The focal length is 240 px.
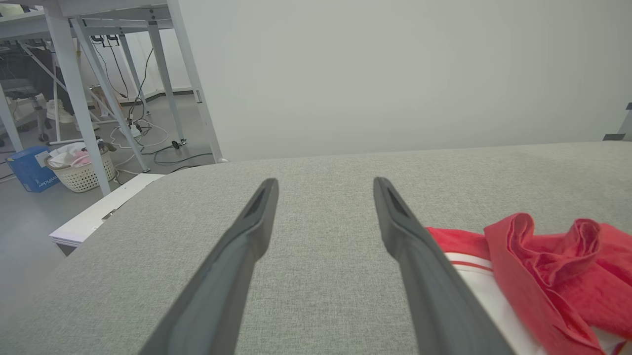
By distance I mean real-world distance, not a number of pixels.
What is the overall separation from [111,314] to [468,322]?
1.000 feet

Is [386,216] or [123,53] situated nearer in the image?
[386,216]

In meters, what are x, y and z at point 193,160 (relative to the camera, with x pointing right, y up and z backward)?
(-0.688, 0.042, -1.345)

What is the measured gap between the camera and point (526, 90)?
23.23 inches

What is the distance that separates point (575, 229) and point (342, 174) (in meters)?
0.27

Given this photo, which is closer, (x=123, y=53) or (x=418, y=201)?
(x=418, y=201)

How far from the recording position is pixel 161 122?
200.7 cm

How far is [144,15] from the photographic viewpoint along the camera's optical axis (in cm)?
109.5

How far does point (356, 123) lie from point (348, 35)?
0.22 m

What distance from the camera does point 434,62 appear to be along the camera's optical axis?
575mm

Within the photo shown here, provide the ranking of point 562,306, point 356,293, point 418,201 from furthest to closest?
point 418,201
point 356,293
point 562,306

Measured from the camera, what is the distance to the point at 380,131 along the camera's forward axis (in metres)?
0.68

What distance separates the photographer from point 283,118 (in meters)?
0.68

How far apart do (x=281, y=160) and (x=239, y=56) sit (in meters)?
0.32

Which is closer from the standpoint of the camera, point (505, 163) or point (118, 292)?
point (118, 292)

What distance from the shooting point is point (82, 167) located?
1.07 metres

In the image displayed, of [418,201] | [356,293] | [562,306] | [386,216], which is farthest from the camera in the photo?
[418,201]

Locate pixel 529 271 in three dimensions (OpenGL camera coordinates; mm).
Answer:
(150, -73, -162)

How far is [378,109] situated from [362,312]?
53.9 cm

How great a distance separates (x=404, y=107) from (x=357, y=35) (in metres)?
0.22

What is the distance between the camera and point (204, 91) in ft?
2.16

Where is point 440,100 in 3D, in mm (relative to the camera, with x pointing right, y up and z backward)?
(323, 176, -621)

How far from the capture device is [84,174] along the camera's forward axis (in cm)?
108.7
